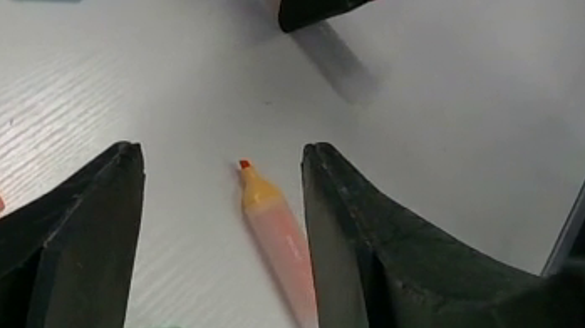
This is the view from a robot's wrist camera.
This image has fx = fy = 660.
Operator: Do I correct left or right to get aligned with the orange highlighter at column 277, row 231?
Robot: Right
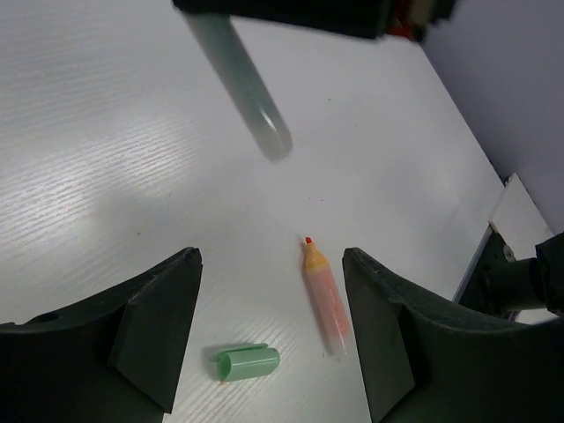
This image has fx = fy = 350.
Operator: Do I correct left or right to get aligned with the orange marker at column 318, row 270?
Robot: Right
